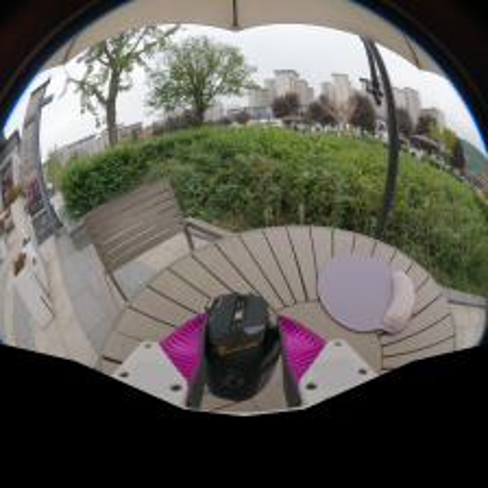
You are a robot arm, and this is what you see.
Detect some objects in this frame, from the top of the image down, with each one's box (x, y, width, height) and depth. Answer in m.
brown slatted chair: [85, 179, 109, 122], 0.783 m
purple mouse pad: [318, 253, 89, 80], 0.342 m

